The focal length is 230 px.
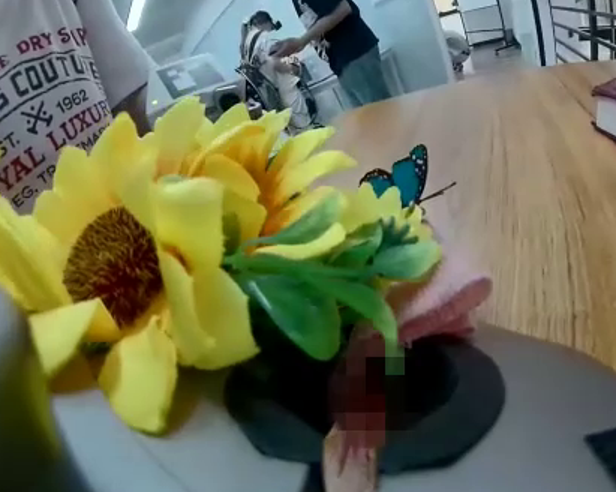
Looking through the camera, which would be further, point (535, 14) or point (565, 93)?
point (535, 14)

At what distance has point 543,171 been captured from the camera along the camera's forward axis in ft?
0.39

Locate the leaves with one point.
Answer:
[325, 300]

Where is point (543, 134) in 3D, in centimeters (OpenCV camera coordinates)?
(23.9, -10.5, 13.4)

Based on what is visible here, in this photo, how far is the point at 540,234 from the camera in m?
0.10

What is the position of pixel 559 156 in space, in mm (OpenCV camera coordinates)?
(221, -68, 112)

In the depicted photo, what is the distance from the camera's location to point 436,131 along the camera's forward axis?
256 mm

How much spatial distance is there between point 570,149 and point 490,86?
0.812 feet

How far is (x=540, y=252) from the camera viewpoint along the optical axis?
0.10m

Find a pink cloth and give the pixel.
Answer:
(442, 302)

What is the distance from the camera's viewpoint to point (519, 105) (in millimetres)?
177

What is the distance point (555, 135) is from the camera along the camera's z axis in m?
0.12

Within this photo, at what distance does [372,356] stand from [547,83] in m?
0.43

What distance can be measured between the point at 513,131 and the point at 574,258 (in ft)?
0.58

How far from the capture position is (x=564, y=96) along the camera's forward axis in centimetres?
12.8

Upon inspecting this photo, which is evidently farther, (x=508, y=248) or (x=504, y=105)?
(x=504, y=105)

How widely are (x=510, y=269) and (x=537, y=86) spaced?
329 millimetres

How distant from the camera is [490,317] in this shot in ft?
0.35

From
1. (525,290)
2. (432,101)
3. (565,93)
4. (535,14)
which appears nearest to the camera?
(525,290)

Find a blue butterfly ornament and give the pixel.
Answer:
(400,179)
